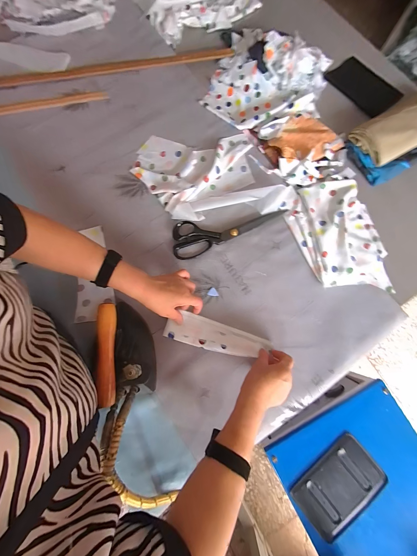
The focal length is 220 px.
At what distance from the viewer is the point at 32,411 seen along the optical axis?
0.707 ft

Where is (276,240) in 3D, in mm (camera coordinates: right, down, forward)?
(169, -93, 555)

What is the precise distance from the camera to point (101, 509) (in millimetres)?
241

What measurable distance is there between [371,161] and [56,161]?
85.5 centimetres

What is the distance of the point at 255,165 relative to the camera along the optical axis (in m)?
0.599

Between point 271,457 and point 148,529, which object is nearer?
point 148,529

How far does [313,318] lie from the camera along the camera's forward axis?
512 millimetres

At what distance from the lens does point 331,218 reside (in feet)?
1.848

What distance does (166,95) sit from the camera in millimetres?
664

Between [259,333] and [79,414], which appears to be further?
[259,333]

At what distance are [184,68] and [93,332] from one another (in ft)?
2.648

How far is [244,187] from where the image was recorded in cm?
58.8

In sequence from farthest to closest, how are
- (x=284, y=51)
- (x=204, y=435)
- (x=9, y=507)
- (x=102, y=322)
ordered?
(x=284, y=51) → (x=204, y=435) → (x=102, y=322) → (x=9, y=507)

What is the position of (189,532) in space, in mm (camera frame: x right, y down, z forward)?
(-23, 309, 271)

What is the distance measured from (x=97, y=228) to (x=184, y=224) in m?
0.219

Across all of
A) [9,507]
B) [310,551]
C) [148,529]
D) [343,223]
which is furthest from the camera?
[310,551]

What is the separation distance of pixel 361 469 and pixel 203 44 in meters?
1.371

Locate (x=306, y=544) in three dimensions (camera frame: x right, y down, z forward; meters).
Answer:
(0.508, 1.375, 1.154)

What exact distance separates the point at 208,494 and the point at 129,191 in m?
0.626

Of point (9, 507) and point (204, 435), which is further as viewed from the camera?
point (204, 435)

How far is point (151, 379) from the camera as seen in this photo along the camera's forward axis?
470mm

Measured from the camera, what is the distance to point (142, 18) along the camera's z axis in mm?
734

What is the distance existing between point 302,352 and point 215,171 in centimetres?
49.0
